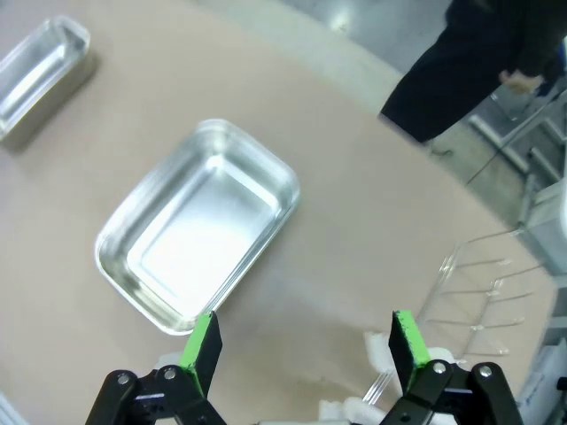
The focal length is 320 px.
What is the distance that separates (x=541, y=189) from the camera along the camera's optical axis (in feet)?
4.37

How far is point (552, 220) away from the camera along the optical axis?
51.34 inches

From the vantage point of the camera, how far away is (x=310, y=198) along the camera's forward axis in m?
0.33

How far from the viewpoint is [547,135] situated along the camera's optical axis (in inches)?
55.33

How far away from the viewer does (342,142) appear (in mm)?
348

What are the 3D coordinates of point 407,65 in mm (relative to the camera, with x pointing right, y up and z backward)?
(680, 823, -1463)

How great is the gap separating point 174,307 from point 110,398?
9.45 inches

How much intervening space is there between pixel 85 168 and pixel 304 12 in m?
1.67

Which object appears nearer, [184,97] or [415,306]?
[415,306]

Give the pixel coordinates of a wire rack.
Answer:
(478, 283)

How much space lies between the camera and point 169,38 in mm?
384

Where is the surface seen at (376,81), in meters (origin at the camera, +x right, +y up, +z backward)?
(0.479, 0.690, -1.430)

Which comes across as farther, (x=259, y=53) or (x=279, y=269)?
(x=259, y=53)

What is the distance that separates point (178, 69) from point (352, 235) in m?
0.30

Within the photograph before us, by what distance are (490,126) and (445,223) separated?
1480 mm

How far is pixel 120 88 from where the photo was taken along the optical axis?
1.202 feet

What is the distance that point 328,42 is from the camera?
4.881 ft
